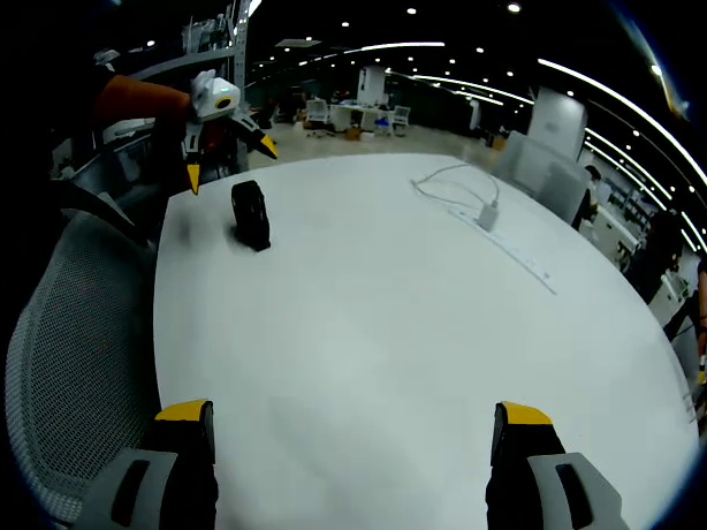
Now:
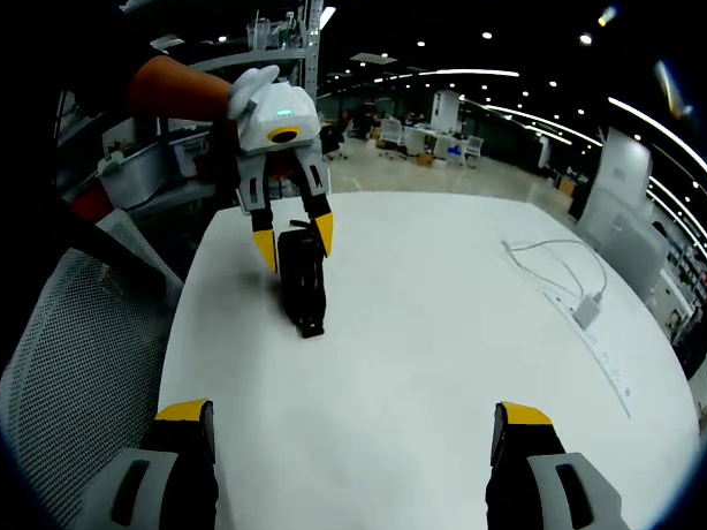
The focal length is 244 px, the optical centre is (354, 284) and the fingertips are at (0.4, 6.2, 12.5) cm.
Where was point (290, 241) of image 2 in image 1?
[242, 188]
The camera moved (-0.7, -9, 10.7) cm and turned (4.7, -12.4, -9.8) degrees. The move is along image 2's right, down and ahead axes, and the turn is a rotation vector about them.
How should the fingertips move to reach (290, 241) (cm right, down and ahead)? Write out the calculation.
Same point in image 1: (242, 188)
Lens distortion: too large to triangulate
Estimated depth ≈ 23.7 cm
Right of the camera ≈ -6.4 cm
Down from the camera ≈ -4.3 cm
From the fingertips = (right, down, depth) − fingertips = (-6.4, -4.3, 23.7) − (0.4, 6.2, 12.5) = (-6.8, -10.5, 11.2) cm
Would the fingertips close on that exact spot? no
